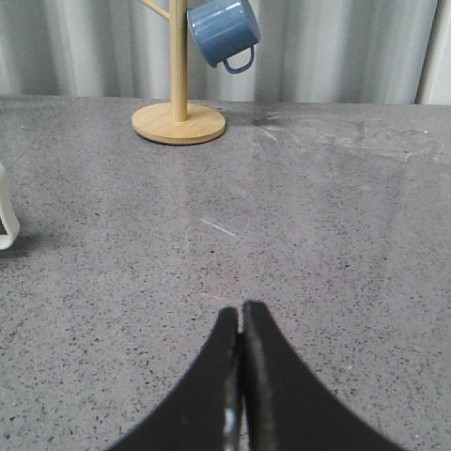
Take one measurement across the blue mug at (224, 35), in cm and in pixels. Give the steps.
Physical span ≈ 7.4 cm
Opposite edges: (200, 47), (256, 22)
Span in pixels = √((256 - 200)² + (47 - 22)²) = 61 px
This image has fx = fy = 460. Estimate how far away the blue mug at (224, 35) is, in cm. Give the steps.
Distance = focal length · physical span / span in pixels = 460 · 7.4 / 61 = 55.8 cm
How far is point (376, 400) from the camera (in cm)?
27.6
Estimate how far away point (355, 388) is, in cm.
28.3
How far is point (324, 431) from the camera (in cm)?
6.3
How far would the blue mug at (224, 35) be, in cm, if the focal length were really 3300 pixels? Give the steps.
Distance = focal length · physical span / span in pixels = 3300 · 7.4 / 61 = 400.3 cm
